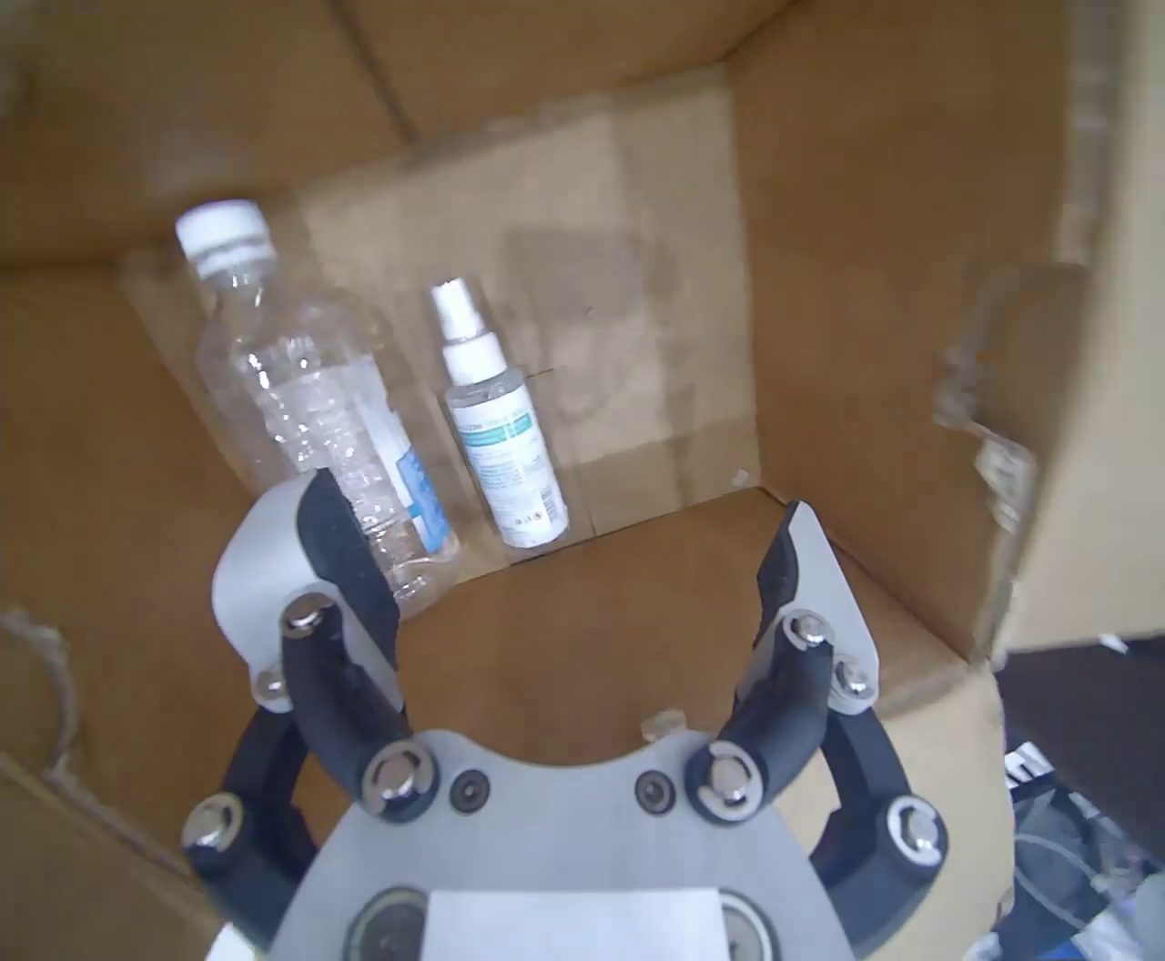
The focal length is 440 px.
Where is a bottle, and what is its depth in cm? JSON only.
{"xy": [285, 361], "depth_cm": 16.6}
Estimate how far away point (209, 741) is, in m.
0.157
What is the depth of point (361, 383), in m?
0.179
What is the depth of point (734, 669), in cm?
17.7
